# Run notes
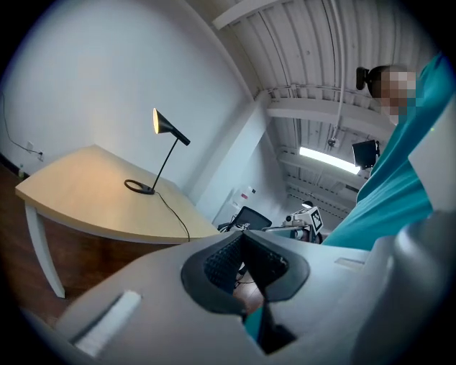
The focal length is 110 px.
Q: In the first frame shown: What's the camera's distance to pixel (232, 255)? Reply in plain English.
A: Looking through the camera, pixel (232, 255) is about 8.8 cm away.
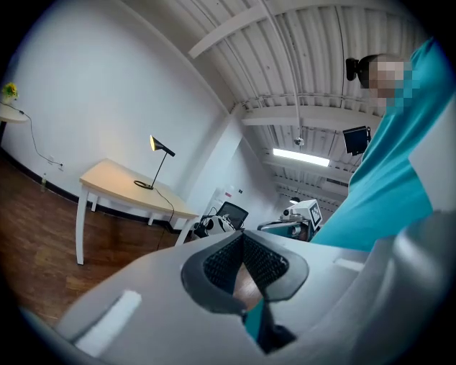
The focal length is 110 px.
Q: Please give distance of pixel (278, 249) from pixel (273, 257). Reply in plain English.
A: The estimated distance from pixel (273, 257) to pixel (278, 249) is 0.7 cm.
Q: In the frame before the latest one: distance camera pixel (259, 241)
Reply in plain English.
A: In camera coordinates, pixel (259, 241) has a depth of 8.1 cm.
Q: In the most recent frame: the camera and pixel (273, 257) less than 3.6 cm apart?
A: no
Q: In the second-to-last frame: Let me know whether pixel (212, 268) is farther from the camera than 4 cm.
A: yes
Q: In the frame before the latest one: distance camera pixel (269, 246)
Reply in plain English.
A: In camera coordinates, pixel (269, 246) has a depth of 7.2 cm.
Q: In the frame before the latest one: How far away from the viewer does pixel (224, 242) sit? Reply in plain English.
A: The z-distance from the camera to pixel (224, 242) is 8.5 cm.
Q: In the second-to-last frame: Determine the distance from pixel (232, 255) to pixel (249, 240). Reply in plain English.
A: Between pixel (232, 255) and pixel (249, 240), the distance is 2.1 cm.
